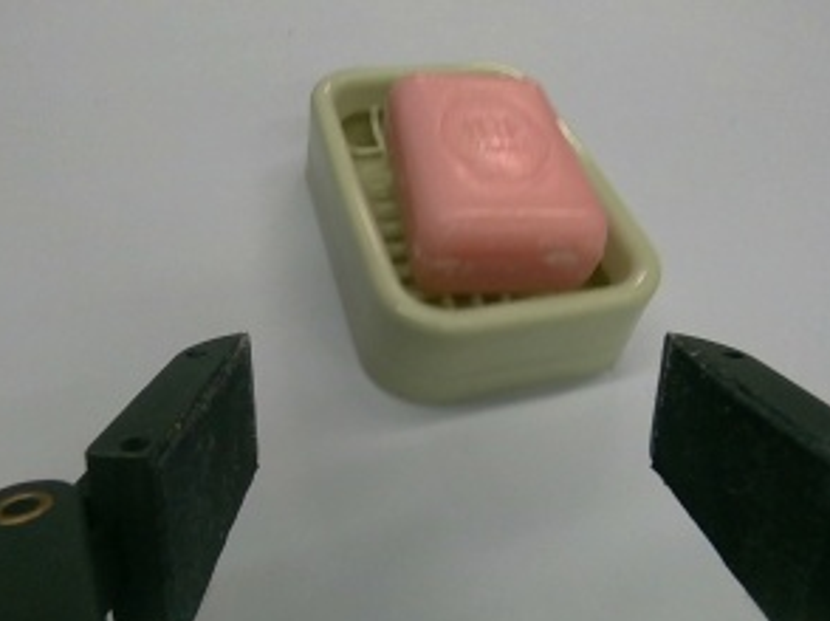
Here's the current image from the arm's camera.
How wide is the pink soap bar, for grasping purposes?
53 millimetres.
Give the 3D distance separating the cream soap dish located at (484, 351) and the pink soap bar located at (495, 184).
44 millimetres.
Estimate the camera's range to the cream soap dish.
161 millimetres.
